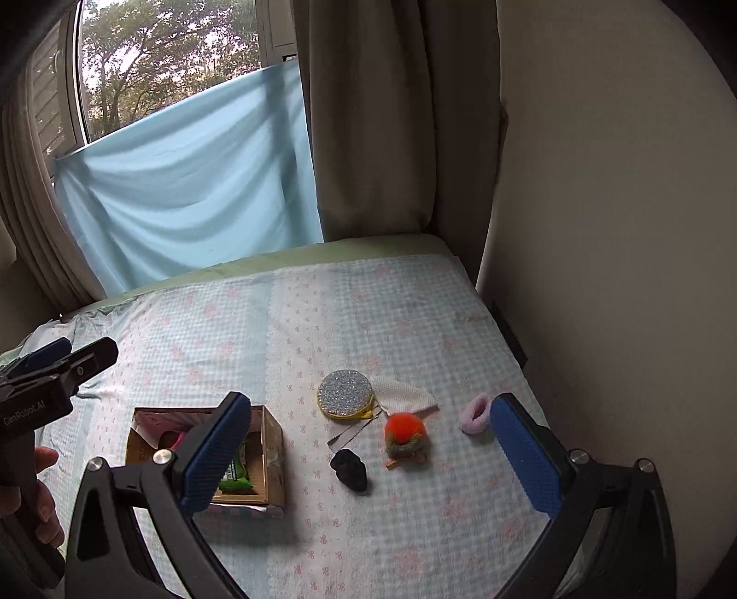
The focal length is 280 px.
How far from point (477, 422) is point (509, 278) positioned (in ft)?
1.702

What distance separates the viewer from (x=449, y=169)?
2.402ft

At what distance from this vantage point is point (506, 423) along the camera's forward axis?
0.097m

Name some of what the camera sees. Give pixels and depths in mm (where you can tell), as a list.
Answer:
- orange plush [405, 433]: 412 mm
- cardboard box [272, 460]: 384 mm
- green wipes packet [235, 475]: 383 mm
- beige wall [621, 230]
- pink hair tie [477, 412]

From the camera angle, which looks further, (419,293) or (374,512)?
(419,293)

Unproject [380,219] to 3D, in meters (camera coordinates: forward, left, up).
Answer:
(0.854, -0.036, 0.295)

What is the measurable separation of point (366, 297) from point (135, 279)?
1.186 m

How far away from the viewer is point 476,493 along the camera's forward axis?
1.210ft

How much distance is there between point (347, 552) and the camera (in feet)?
1.058

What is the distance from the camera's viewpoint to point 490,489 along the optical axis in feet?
1.208

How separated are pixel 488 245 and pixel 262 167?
32.89 inches

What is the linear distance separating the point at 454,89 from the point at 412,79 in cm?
12.4

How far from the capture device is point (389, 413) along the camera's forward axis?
478 mm

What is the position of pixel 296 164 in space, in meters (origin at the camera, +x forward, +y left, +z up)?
(0.886, 0.257, 0.533)

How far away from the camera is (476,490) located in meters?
0.372

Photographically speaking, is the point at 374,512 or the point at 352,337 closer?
the point at 374,512

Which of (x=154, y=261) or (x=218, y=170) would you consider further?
(x=154, y=261)

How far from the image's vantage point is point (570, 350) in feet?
1.738
